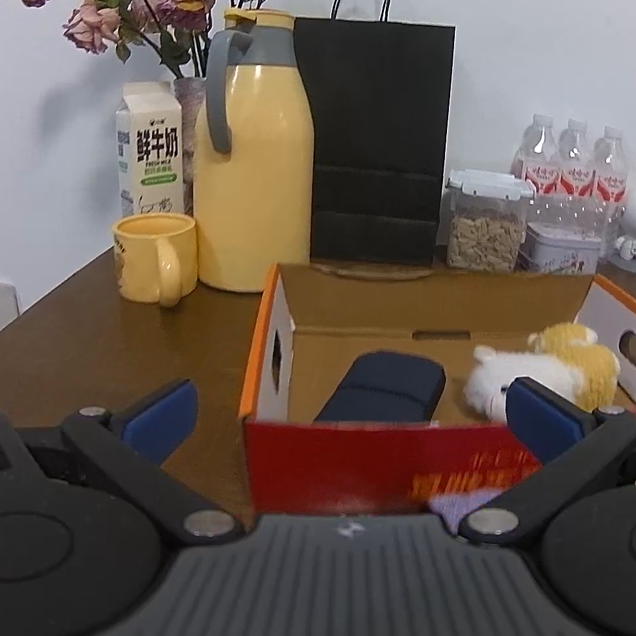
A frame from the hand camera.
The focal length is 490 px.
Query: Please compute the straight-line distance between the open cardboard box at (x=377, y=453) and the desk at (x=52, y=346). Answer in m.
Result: Straight-line distance, the open cardboard box at (x=377, y=453) to the desk at (x=52, y=346): 0.333 m.
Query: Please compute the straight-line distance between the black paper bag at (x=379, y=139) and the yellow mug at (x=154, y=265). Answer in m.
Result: Straight-line distance, the black paper bag at (x=379, y=139) to the yellow mug at (x=154, y=265): 0.327 m.
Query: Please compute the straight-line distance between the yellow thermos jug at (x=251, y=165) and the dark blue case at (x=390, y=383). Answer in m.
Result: Straight-line distance, the yellow thermos jug at (x=251, y=165) to the dark blue case at (x=390, y=383): 0.277 m.
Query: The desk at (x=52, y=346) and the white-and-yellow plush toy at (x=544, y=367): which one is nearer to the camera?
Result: From the camera's viewpoint, the closer of the desk at (x=52, y=346) and the white-and-yellow plush toy at (x=544, y=367) is the white-and-yellow plush toy.
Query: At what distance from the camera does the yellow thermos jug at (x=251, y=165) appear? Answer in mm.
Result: From where the picture was taken, the yellow thermos jug at (x=251, y=165) is about 492 mm away.
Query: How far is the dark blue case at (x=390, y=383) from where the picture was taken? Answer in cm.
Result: Seen from the camera, the dark blue case at (x=390, y=383) lies at a depth of 33.6 cm.
